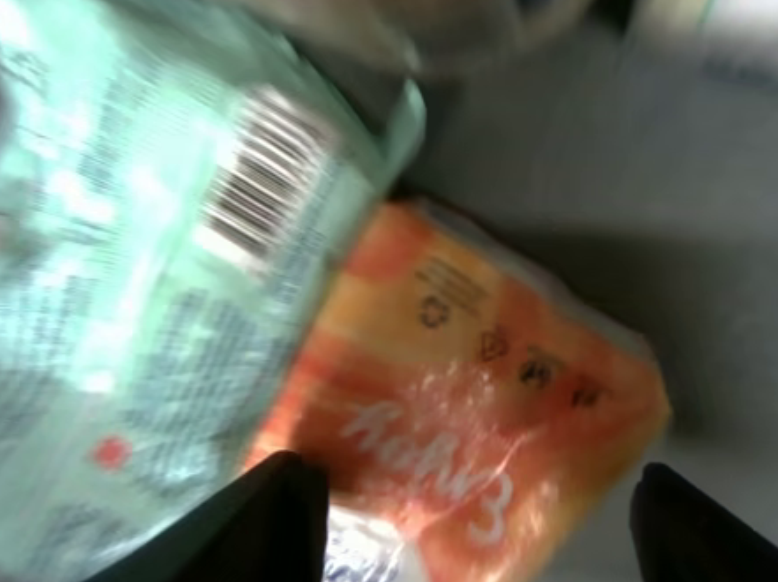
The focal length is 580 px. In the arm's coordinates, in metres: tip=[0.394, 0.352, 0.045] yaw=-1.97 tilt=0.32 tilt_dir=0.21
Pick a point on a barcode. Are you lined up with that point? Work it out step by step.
Barcode: pixel (261, 194)
Spot straight below the gripper: (467, 488)
Gap right in the image ≈ -0.035 m
Gap up in the image ≈ 0.048 m
Image right, in the arm's axes = (cos(yaw), sin(yaw)) = (cos(-1.97), sin(-1.97)) = (-0.389, -0.921)
Image up, in the arm's axes = (-sin(yaw), cos(yaw)) = (0.921, -0.389)
Move = gap right · image right + gap up · image up = -0.035 · (-0.389, -0.921) + 0.048 · (0.921, -0.389) = (0.058, 0.014) m
Goal = tip + move = (0.394, 0.352) + (0.058, 0.014) = (0.452, 0.366) m
Distance to move = √(0.058² + 0.014²) = 0.060 m
Lined up (within 0.02 m)? 0.060 ≥ 0.02, so no
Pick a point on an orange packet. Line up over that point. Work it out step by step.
Orange packet: pixel (473, 406)
Spot straight below the gripper: (467, 488)
Gap right in the image ≈ 0.001 m
Gap up in the image ≈ 0.016 m
Image right, in the arm's axes = (cos(yaw), sin(yaw)) = (cos(-1.97), sin(-1.97)) = (-0.389, -0.921)
Image up, in the arm's axes = (-sin(yaw), cos(yaw)) = (0.921, -0.389)
Move = gap right · image right + gap up · image up = 0.001 · (-0.389, -0.921) + 0.016 · (0.921, -0.389) = (0.014, -0.007) m
Goal = tip + move = (0.394, 0.352) + (0.014, -0.007) = (0.408, 0.345) m
Distance to move = √(0.014² + (-0.007)²) = 0.016 m
Lined up to begin with (within 0.02 m)? 0.016 < 0.02, so yes
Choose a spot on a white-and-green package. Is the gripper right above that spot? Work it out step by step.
White-and-green package: pixel (186, 177)
Spot straight below the gripper: (467, 488)
Gap right in the image ≈ -0.049 m
Gap up in the image ≈ 0.051 m
Image right, in the arm's axes = (cos(yaw), sin(yaw)) = (cos(-1.97), sin(-1.97)) = (-0.389, -0.921)
Image up, in the arm's axes = (-sin(yaw), cos(yaw)) = (0.921, -0.389)
Move = gap right · image right + gap up · image up = -0.049 · (-0.389, -0.921) + 0.051 · (0.921, -0.389) = (0.066, 0.025) m
Goal = tip + move = (0.394, 0.352) + (0.066, 0.025) = (0.460, 0.377) m
Distance to move = √(0.066² + 0.025²) = 0.071 m
Lined up (within 0.02 m)? 0.071 ≥ 0.02, so no
